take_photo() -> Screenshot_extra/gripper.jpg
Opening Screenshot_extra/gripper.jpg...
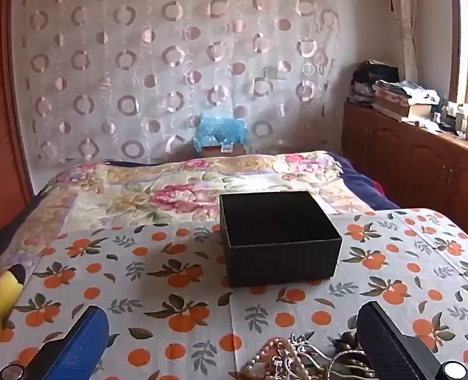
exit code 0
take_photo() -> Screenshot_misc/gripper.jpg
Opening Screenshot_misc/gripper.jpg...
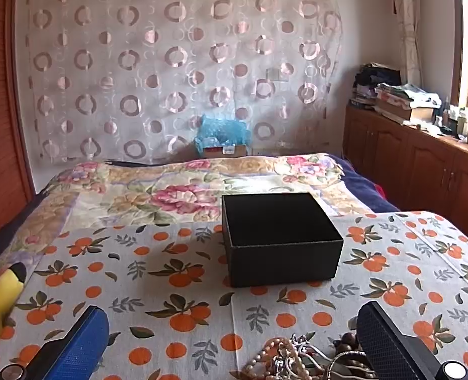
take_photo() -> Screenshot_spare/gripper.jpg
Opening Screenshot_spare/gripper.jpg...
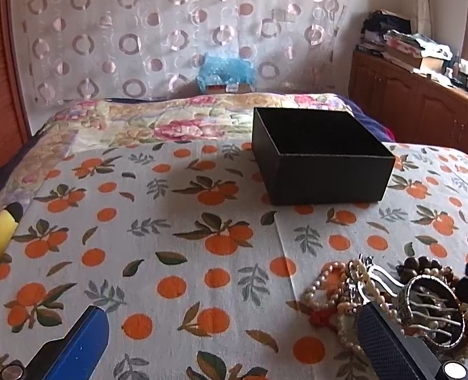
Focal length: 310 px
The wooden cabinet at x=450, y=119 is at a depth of 131 cm.
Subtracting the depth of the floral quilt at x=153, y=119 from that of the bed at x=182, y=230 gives -99 cm.
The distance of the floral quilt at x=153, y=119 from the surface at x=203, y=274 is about 114 cm.
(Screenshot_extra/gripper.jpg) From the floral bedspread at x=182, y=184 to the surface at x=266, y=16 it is 141 cm.
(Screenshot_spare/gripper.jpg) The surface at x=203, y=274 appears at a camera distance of 23 cm.
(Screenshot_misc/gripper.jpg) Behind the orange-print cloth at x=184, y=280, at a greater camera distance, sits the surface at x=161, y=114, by 174 cm.
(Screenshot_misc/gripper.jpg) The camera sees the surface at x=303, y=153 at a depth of 231 cm.
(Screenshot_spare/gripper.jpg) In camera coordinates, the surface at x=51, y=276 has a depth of 22 cm.
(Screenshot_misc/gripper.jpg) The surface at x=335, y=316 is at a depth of 29 cm.
